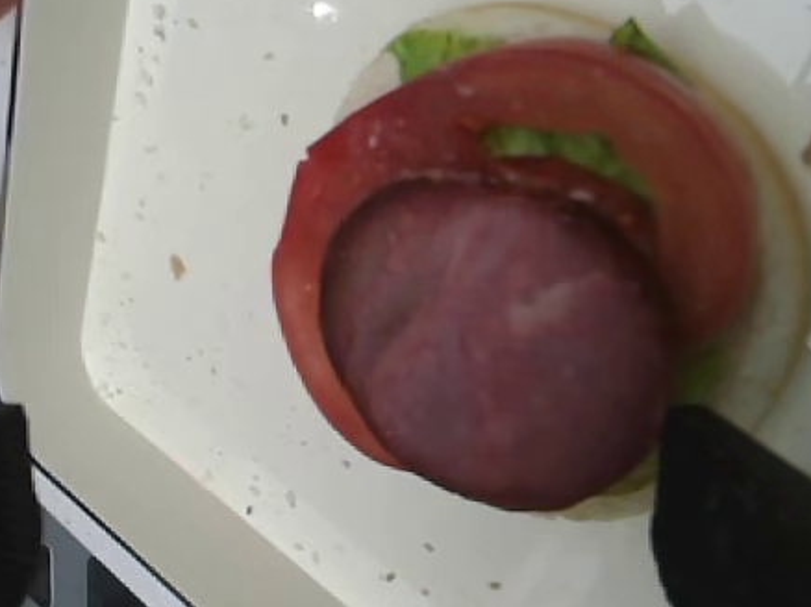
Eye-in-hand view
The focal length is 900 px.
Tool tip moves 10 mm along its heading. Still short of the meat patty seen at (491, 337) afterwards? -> Yes
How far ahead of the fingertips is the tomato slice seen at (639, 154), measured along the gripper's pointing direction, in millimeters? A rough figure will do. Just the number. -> 27
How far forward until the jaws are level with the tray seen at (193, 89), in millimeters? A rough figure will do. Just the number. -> 115
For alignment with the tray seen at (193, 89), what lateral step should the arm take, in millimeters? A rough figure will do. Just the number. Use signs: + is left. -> 36
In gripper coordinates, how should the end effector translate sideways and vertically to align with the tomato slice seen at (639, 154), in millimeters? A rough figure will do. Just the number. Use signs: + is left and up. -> [-43, 36]
